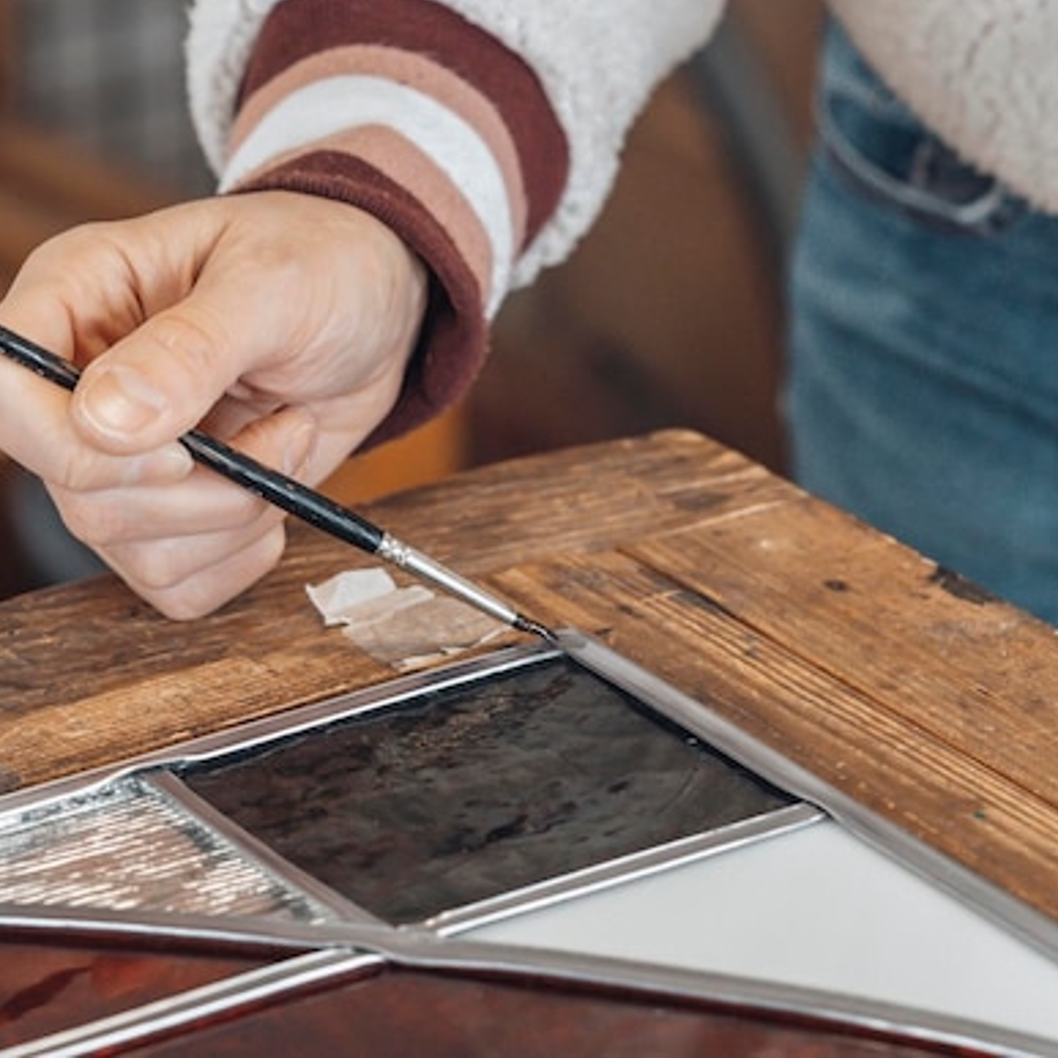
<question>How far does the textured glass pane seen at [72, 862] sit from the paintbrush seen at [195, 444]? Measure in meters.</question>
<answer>about 0.111 m</answer>
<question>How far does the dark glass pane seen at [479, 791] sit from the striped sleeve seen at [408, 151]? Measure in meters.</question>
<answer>about 0.165 m</answer>
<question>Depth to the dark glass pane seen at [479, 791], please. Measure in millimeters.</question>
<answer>about 703 mm</answer>
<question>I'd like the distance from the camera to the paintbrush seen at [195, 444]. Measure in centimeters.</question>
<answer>about 76.9 cm</answer>
